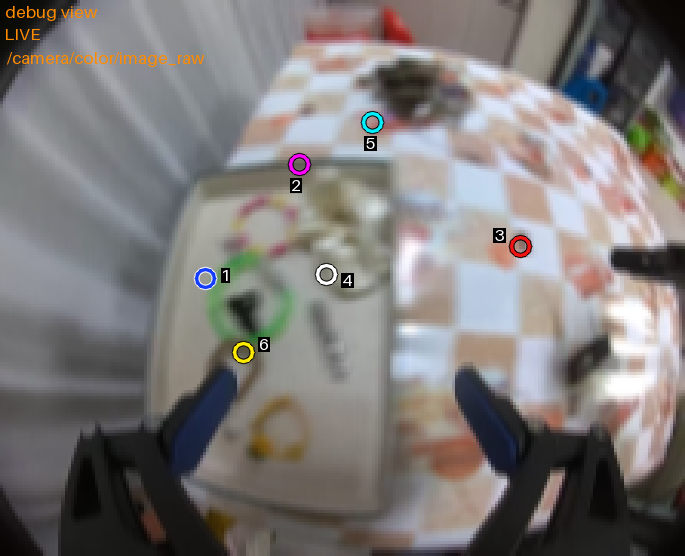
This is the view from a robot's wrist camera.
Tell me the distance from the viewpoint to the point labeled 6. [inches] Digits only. 8.1
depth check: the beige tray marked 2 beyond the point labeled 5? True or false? False.
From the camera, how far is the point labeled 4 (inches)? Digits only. 8.7
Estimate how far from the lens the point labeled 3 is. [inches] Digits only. 8.8
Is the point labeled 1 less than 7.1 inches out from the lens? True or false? False.
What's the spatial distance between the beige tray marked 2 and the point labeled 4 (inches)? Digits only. 4.3
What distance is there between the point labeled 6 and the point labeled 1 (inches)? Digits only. 3.3
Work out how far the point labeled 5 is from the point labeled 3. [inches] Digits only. 8.8
